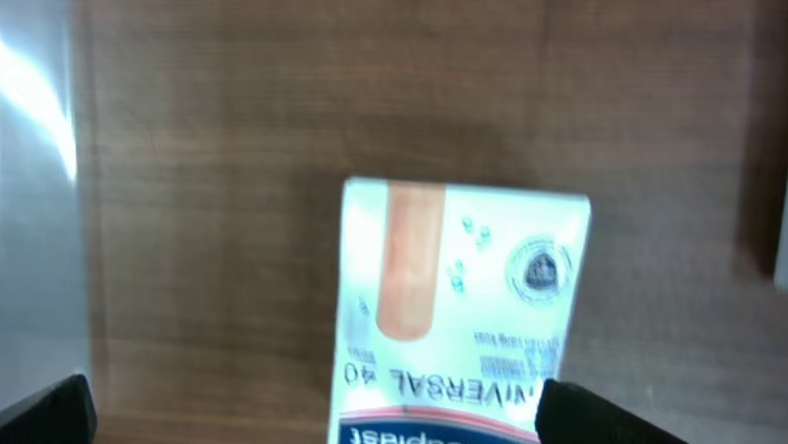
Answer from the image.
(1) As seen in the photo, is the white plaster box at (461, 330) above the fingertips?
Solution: Yes.
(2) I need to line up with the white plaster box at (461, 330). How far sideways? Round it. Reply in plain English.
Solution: The horizontal offset in the image from the tool tip to the white plaster box at (461, 330) is 5 centimetres right.
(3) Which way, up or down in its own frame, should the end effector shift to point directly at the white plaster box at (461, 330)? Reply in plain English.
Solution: In the gripper frame, pointing straight at the white plaster box at (461, 330) requires the gripper to move down.
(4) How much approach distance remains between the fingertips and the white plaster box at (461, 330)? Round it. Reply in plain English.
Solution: The forward offset of the white plaster box at (461, 330) from the gripper's fingertips along the gripper's axis is 6 centimetres.
